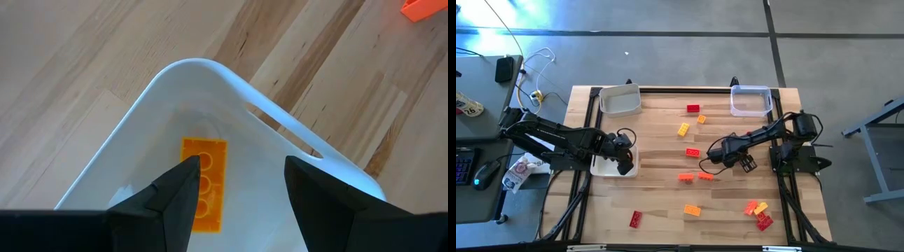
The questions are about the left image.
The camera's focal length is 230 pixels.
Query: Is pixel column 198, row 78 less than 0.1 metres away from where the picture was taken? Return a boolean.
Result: false
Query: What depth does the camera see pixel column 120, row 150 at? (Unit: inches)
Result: Maybe 6.9 inches.
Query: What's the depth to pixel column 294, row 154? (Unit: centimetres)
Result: Estimated at 19.6 centimetres.
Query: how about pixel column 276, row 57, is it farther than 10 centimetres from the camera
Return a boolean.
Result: true
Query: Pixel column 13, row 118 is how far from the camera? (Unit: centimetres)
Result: It's 16.5 centimetres away.
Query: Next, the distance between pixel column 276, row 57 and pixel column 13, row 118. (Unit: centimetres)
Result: I'd say 21.1 centimetres.
